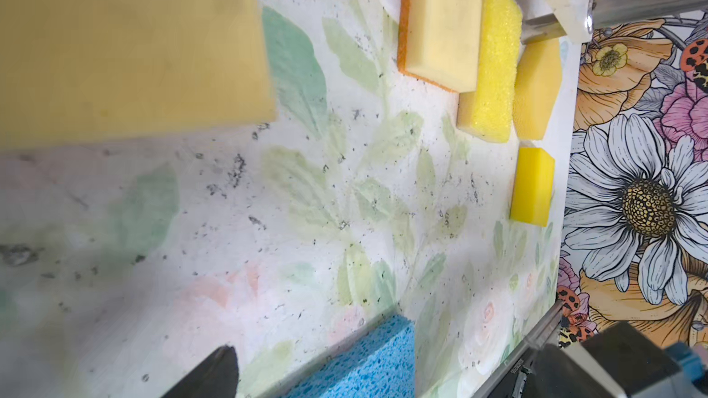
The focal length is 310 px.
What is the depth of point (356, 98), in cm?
17.0
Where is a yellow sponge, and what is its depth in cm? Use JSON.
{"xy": [486, 106], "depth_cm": 25.4}
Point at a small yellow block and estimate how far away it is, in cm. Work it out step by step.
Location: (534, 172)
Edges: (528, 223), (538, 148)
Size in pixels = √((538 - 528)² + (223 - 148)²) = 76 px
Physical size ≈ 8.4 cm
Distance from the camera = focal length · physical size / size in pixels = 310 · 8.4 / 76 = 34.3 cm
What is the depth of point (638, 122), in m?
0.602
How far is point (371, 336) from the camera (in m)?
0.192
